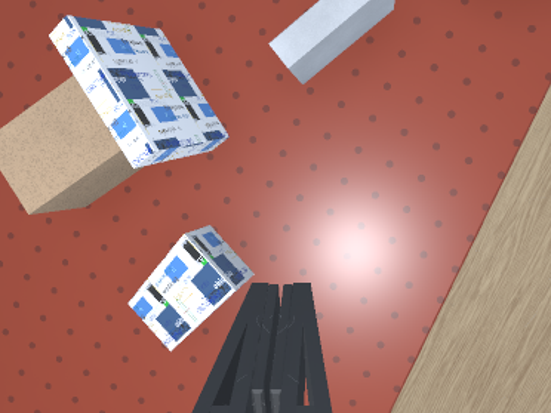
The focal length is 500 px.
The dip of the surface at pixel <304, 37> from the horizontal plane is 0 deg.
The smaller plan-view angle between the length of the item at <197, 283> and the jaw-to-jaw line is 43 deg.
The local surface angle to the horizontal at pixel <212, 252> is 89 deg.
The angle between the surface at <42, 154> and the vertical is 90 deg.
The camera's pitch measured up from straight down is 12 deg.
